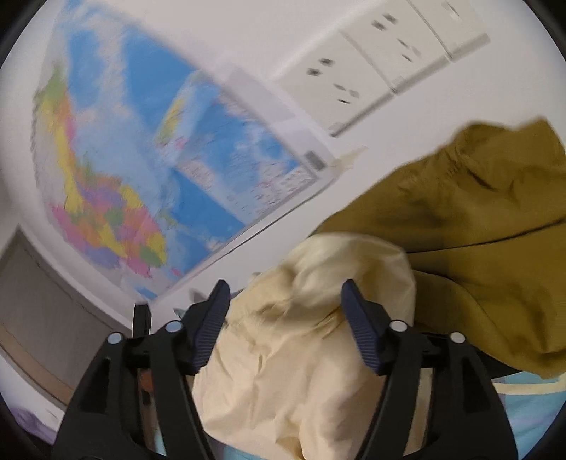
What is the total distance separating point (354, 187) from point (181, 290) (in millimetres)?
514

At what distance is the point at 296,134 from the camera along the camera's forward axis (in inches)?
8.29

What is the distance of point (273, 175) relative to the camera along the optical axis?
0.825 ft

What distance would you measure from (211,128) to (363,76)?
0.169 meters

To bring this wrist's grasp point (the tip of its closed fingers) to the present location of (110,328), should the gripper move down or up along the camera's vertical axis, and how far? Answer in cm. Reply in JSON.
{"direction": "down", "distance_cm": 63.7}

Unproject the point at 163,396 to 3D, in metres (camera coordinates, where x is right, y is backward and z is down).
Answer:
(-0.034, -0.042, 0.047)

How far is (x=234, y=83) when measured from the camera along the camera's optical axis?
17.8 centimetres

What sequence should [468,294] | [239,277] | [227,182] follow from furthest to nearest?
[239,277] > [227,182] > [468,294]

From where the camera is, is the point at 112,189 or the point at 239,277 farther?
the point at 239,277

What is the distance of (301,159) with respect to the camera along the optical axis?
9.08 inches

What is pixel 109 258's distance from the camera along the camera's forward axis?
52.2 centimetres

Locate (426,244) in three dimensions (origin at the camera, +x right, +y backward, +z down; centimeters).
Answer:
(12.7, -16.6, 1.1)

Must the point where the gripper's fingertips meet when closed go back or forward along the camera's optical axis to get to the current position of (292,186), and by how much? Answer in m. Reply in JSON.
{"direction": "forward", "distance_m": 0.130}

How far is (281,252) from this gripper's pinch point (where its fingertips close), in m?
0.225

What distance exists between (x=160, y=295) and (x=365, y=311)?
0.708 meters

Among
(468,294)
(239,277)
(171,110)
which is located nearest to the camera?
(468,294)

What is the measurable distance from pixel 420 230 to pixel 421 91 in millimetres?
137

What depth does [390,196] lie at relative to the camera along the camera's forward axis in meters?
0.221

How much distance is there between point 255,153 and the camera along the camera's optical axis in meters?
0.234

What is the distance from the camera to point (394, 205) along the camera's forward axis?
0.214 metres

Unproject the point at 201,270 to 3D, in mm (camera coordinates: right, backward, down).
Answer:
(-176, -437, 82)

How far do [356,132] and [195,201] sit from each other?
23.3 cm

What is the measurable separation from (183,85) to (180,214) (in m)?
0.202

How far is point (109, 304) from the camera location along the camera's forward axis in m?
1.017

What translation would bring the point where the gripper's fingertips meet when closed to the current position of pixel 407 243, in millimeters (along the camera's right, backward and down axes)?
(115, -54, -26)

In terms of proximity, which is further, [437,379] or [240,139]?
[240,139]

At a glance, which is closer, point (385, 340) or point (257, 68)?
point (385, 340)
